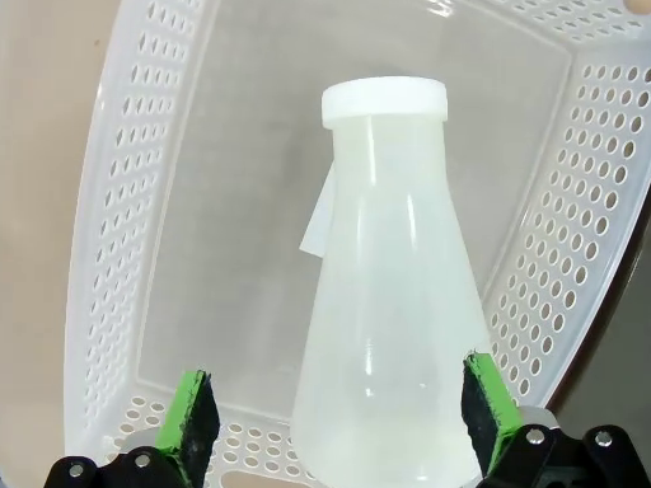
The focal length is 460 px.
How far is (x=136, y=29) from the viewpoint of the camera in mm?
135

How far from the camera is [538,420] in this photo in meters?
0.103

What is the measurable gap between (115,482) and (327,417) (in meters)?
0.104

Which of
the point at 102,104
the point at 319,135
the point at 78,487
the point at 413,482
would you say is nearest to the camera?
the point at 78,487

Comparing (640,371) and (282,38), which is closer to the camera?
(282,38)

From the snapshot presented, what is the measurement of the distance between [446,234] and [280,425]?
0.166 m

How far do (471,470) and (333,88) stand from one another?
0.548ft

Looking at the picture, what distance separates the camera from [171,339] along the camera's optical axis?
0.249 m

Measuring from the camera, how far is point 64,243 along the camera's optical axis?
0.750ft

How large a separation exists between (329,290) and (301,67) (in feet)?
0.345

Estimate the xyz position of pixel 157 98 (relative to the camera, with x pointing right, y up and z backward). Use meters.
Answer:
(-0.070, 0.061, -0.178)

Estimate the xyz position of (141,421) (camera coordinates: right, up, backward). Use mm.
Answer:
(-105, -101, -236)

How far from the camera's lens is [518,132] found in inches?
8.77

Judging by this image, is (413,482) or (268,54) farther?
(268,54)

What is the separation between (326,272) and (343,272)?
0.012 meters

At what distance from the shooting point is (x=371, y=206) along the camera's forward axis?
0.174m

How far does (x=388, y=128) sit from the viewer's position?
0.544 ft

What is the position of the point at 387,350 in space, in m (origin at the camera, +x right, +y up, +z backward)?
(0.024, -0.041, -0.173)

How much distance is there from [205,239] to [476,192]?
0.142 metres

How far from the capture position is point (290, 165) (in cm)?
22.2

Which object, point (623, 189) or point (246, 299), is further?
point (246, 299)

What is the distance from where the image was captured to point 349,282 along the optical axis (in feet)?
0.587

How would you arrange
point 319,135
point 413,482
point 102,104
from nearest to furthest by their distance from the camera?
point 102,104
point 413,482
point 319,135
